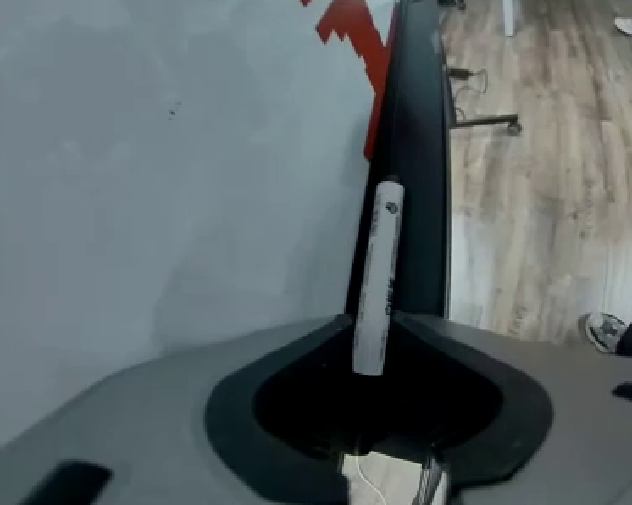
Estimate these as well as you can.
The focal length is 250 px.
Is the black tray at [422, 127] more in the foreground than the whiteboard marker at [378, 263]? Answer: no
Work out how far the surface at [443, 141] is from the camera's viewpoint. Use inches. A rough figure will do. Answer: 5
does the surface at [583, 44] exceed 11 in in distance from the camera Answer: yes
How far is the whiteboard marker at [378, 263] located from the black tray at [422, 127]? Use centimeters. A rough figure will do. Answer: 10
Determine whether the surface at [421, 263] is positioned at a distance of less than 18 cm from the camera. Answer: yes
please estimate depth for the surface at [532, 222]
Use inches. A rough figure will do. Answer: 30
